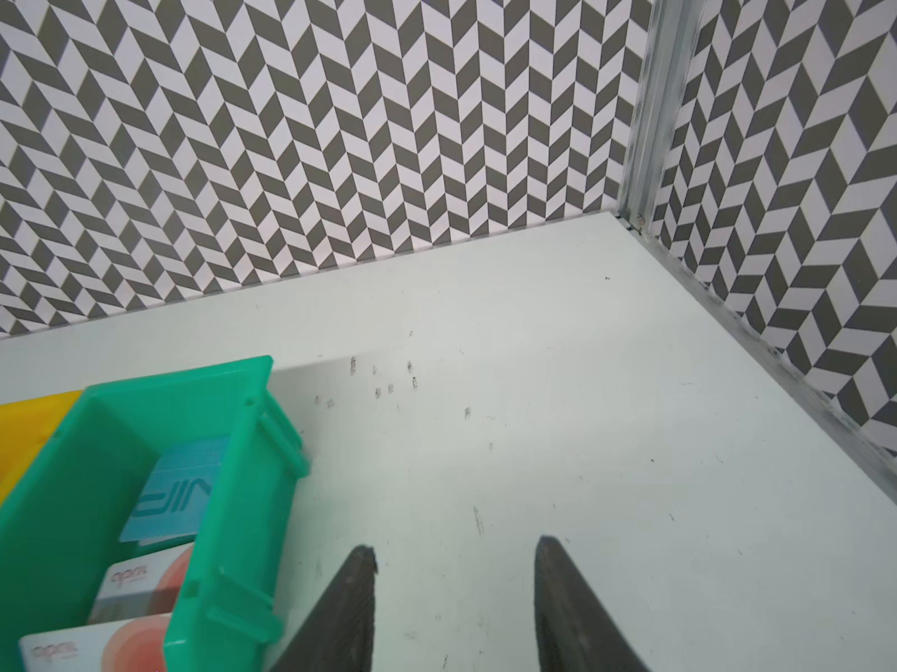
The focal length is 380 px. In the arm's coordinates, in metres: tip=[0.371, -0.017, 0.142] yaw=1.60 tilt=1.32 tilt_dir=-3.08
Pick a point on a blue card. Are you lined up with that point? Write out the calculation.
Blue card: pixel (170, 509)
Going straight down, the gripper lands: below the image
Gap right in the image ~ -0.184 m
Gap up in the image ~ 0.078 m
Image right, in the arm's axes = (cos(yaw), sin(yaw)) = (cos(1.60), sin(1.60)) = (-0.029, 1.000)
Image up, in the arm's axes = (-sin(yaw), cos(yaw)) = (-1.000, -0.029)
Move = gap right * image right + gap up * image up = -0.184 * (-0.029, 1.000) + 0.078 * (-1.000, -0.029) = (-0.073, -0.186) m
Goal = tip + move = (0.371, -0.017) + (-0.073, -0.186) = (0.298, -0.203) m
Length of the move = sqrt((-0.073)**2 + (-0.186)**2) = 0.200 m
Lined up (within 0.02 m)? 0.200 >= 0.02, so no
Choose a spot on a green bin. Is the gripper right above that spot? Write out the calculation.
Green bin: pixel (24, 582)
Going straight down, the gripper lands: below the image
Gap right in the image ~ -0.213 m
Gap up in the image ~ 0.028 m
Image right, in the arm's axes = (cos(yaw), sin(yaw)) = (cos(1.60), sin(1.60)) = (-0.029, 1.000)
Image up, in the arm's axes = (-sin(yaw), cos(yaw)) = (-1.000, -0.029)
Move = gap right * image right + gap up * image up = -0.213 * (-0.029, 1.000) + 0.028 * (-1.000, -0.029) = (-0.022, -0.214) m
Goal = tip + move = (0.371, -0.017) + (-0.022, -0.214) = (0.349, -0.231) m
Length of the move = sqrt((-0.022)**2 + (-0.214)**2) = 0.215 m
Lined up (within 0.02 m)? 0.215 >= 0.02, so no
